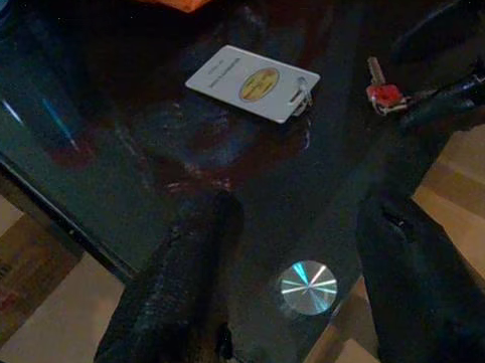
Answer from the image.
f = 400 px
<question>How wide is the round silver cap, for grasping purposes? Tell me briefly.</question>
<answer>Somewhere near 3 cm.</answer>
